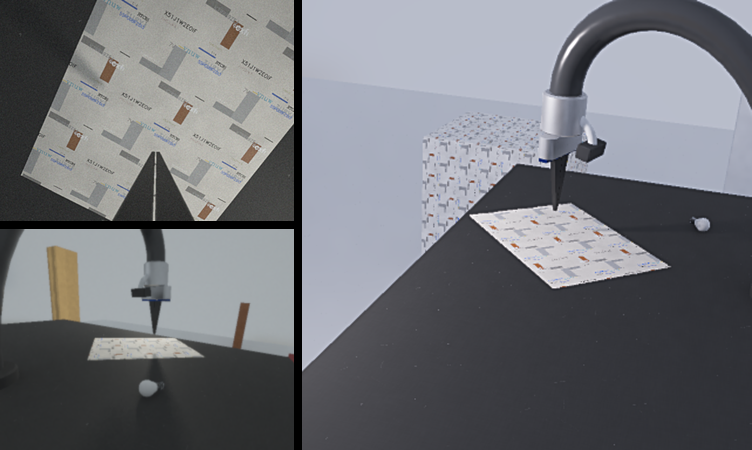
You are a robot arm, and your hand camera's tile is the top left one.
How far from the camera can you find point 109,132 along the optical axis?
155mm

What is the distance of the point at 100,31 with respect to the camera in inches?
5.40

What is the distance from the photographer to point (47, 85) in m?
0.152

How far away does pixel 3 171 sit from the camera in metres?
0.177

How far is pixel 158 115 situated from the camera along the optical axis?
0.146 meters

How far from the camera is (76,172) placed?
168 mm

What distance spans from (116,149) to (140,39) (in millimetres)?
109

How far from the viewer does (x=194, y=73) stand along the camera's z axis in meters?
0.135

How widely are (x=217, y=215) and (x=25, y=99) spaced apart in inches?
9.15

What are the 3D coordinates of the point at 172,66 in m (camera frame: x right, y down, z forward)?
(0.024, -0.040, 0.135)

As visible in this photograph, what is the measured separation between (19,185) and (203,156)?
202 mm

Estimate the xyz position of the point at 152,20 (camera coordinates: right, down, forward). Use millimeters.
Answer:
(5, -77, 130)

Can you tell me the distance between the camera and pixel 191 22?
12.7cm

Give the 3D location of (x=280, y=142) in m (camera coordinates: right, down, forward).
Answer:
(0.131, 0.031, 0.138)

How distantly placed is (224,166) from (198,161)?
1.05 inches

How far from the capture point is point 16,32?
146 millimetres
